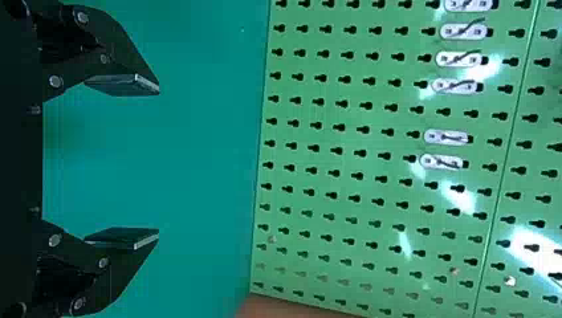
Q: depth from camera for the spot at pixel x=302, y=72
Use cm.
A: 63.9 cm
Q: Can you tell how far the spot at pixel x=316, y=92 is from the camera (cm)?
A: 63.9 cm
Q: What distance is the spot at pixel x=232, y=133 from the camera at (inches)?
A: 21.3 in
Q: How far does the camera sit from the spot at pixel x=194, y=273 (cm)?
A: 46.6 cm
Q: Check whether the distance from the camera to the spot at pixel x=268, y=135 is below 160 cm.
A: yes
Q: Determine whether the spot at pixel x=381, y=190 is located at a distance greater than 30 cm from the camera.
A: yes
